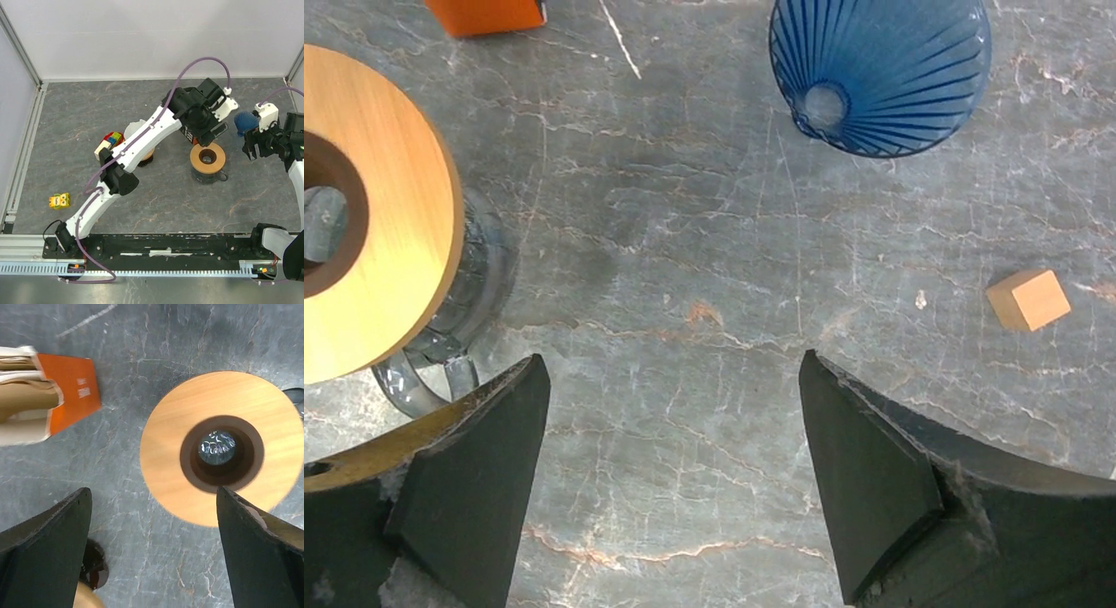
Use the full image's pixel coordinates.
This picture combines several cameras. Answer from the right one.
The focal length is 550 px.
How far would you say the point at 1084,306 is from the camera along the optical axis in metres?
0.327

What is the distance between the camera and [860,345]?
314 mm

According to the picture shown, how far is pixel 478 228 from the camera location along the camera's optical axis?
10.61 inches

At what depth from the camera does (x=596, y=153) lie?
298mm

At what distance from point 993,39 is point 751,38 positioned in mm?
139

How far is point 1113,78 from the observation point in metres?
0.327

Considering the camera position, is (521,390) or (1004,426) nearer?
(521,390)

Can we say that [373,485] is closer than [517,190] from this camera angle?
Yes

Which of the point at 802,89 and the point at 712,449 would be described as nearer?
the point at 802,89

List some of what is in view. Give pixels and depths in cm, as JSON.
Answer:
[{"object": "small wooden cube", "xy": [1029, 301], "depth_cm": 29.8}, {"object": "blue ribbed dripper", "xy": [880, 70], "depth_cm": 27.6}]

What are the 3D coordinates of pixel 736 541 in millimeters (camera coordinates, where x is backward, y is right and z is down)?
(-309, 14, 134)

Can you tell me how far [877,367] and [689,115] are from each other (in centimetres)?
17.7

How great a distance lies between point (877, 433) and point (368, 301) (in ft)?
0.574

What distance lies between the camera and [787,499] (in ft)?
1.023

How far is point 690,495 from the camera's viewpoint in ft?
1.004

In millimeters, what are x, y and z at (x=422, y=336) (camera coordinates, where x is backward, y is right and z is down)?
(-245, -133, 15)

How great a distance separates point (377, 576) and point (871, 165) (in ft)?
0.994

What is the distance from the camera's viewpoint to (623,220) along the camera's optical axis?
30.0cm
